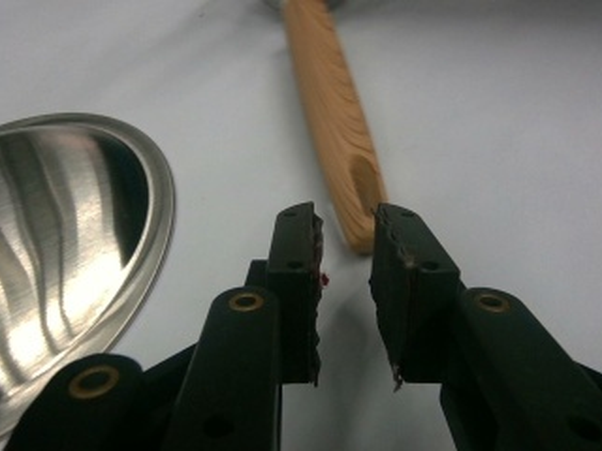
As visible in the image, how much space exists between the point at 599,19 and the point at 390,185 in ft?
0.439

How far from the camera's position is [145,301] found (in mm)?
128

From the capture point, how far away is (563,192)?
0.130m

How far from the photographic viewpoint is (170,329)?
12.1 cm

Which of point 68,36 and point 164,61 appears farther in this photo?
point 68,36

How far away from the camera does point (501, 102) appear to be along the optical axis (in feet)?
0.514

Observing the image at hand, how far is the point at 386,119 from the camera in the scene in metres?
0.160

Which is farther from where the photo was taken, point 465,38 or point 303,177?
point 465,38

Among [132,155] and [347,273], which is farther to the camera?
[132,155]

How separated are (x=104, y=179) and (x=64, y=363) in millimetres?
70

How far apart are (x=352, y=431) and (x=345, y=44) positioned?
0.546ft

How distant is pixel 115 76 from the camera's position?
0.676 ft

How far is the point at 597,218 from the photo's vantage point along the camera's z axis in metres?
0.123

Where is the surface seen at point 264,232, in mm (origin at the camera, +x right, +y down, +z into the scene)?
(-12, 2, 137)

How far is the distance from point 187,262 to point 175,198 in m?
0.029

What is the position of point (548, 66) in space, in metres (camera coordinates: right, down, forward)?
(0.102, -0.065, 0.165)

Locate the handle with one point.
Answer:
[335, 113]

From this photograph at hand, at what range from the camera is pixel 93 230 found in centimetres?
14.3
